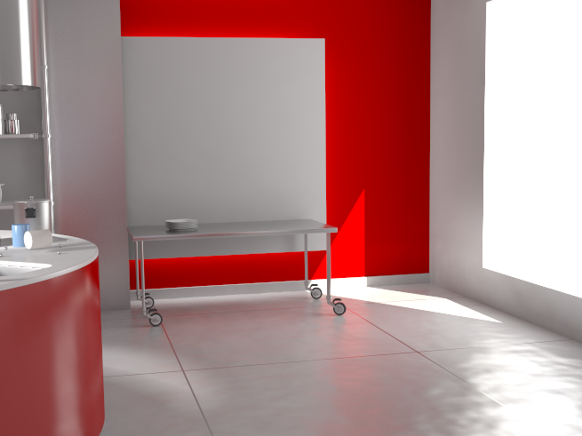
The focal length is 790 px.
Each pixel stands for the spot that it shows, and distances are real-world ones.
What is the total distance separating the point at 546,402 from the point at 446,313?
209 centimetres

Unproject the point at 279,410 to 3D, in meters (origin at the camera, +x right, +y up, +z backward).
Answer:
(-0.06, -0.97, -3.98)

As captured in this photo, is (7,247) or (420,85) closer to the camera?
(7,247)

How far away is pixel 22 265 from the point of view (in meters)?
3.20

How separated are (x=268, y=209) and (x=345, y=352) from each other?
1.94m

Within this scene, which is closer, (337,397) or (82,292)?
(82,292)

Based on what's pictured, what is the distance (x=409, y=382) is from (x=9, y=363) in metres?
2.41

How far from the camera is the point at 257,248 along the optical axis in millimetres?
6684

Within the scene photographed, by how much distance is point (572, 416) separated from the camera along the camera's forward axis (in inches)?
153

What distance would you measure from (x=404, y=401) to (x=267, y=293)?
3.02 m

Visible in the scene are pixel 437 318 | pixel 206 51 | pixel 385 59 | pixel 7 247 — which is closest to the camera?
pixel 7 247

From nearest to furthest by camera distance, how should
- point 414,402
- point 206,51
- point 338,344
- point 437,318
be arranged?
point 414,402 < point 338,344 < point 437,318 < point 206,51

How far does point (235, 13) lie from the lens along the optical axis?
675 cm

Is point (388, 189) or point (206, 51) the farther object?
point (388, 189)

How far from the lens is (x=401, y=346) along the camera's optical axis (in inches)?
204

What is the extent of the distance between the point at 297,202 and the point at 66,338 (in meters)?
3.88

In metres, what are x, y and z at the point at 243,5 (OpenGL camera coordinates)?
(-0.41, 1.82, -6.76)

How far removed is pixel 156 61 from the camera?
249 inches

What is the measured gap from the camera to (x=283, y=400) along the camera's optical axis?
412 centimetres

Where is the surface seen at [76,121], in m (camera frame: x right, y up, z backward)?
(-1.68, 0.76, -6.13)

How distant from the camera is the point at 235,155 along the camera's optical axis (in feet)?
21.5

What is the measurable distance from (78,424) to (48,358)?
1.25 ft

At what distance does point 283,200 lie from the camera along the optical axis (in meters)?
6.71
